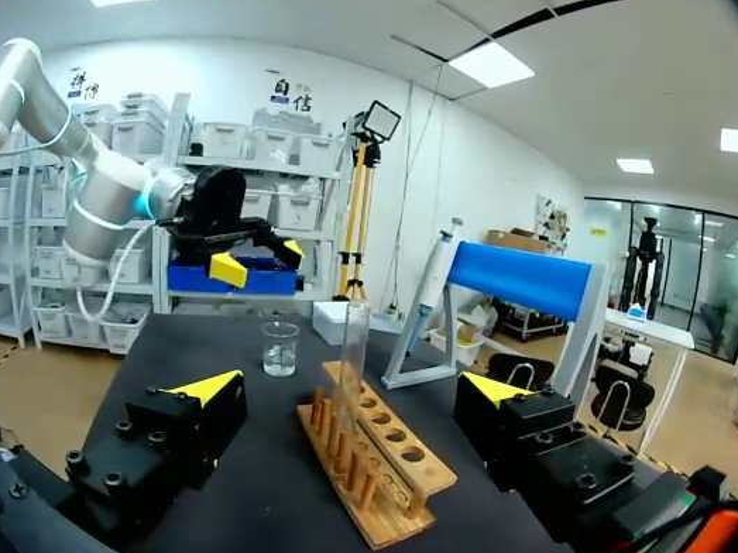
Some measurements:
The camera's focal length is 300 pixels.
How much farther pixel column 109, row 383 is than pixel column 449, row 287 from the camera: 66.1 centimeters.
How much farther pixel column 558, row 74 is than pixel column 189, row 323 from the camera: 113.6 centimeters.
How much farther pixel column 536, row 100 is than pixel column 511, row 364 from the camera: 124.5 centimeters.
